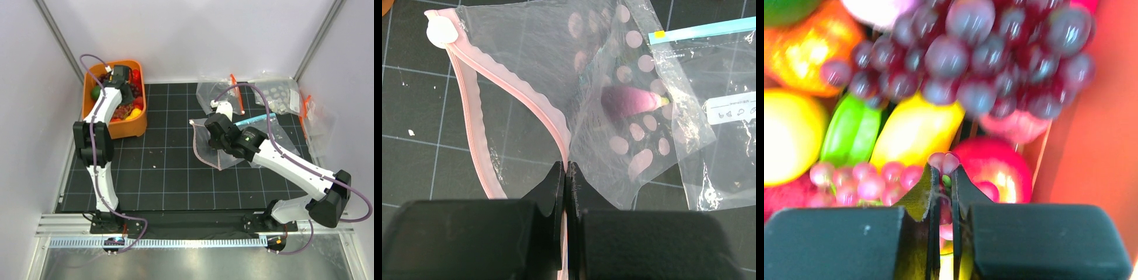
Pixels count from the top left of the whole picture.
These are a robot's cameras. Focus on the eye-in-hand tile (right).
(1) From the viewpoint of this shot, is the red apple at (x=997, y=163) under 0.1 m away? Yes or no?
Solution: No.
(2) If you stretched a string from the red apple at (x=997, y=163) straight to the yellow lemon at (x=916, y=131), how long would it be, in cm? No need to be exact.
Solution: 7 cm.
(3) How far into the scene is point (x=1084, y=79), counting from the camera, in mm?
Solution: 120 mm.
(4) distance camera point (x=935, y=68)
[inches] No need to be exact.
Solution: 4 in.
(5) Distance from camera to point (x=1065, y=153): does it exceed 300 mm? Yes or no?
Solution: No.
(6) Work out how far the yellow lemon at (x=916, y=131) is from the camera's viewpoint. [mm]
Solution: 179 mm.
